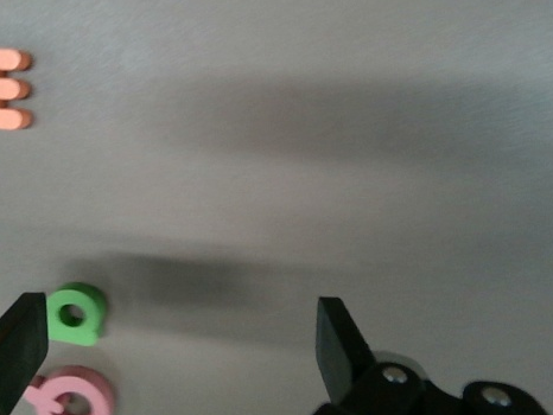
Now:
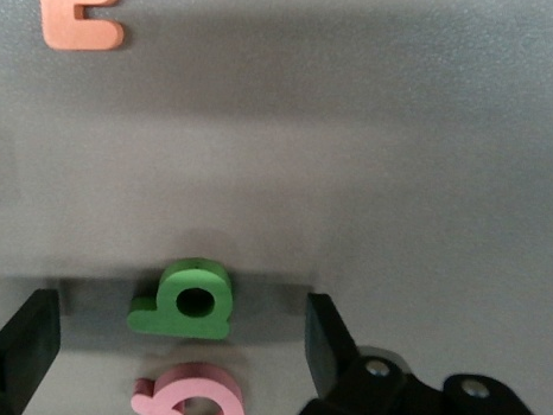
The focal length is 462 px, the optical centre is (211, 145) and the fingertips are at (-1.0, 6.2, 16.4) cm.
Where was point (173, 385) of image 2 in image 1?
[55, 381]
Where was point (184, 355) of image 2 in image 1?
[68, 358]
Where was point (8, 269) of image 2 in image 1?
out of view
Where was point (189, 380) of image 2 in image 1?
[67, 377]
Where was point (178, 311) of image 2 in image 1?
[60, 321]
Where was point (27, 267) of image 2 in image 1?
out of view
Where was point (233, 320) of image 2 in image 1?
[101, 331]
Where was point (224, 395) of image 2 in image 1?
[93, 392]
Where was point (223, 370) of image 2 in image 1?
[94, 372]
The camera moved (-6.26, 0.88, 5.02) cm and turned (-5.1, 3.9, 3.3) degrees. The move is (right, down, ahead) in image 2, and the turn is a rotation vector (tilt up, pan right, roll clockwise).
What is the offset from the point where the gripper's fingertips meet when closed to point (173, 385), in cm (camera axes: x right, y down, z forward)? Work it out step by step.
In image 1: (55, 381)
Lens distortion: small
Corrected for the turn = (55, 381) rotated by (5.1, -3.9, -3.3) degrees = (39, 345)
Parallax in x = 39 - 173 = -134 px
Pixels from centre = 39 - 211 = -172 px
Depth = (focal length * move right - pixels from centre * move ahead) / parallax = (462 * (-6.26) - (-172) * 5.02) / (-134) = (-2892.12 - (-863.44)) / (-134) = -2028.68 / (-134) = 15.1 cm
Right of the camera ≈ -1.2 cm
Down from the camera ≈ 8.0 cm
Offset = (right, down, depth) - fingertips = (-1.2, 8.0, 15.1) - (-1.0, 6.2, 16.4) = (-0.2, 1.8, -1.3) cm
Would closing now pinch that exact spot? maybe
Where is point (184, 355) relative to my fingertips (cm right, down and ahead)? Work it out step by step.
In image 1: (68, 358)
Lens distortion: small
Corrected for the turn = (68, 358) rotated by (5.1, -3.9, -3.3) degrees = (50, 323)
Parallax in x = 50 - 184 = -134 px
Pixels from centre = 50 - 211 = -161 px
Depth = (focal length * move right - pixels from centre * move ahead) / parallax = (462 * (-6.26) - (-161) * 5.02) / (-134) = (-2892.12 - (-808.22)) / (-134) = -2083.9 / (-134) = 15.6 cm
Right of the camera = (x - centre x) * depth / focal length = (184 - 211) * 15.6 / 462 = -0.9 cm
Down from the camera = (y - centre y) * depth / focal length = (355 - 145) * 15.6 / 462 = 7.1 cm
Offset = (right, down, depth) - fingertips = (-0.9, 7.1, 15.6) - (-1.0, 6.2, 16.4) = (0.1, 0.9, -0.8) cm
Would closing now pinch that exact spot? yes
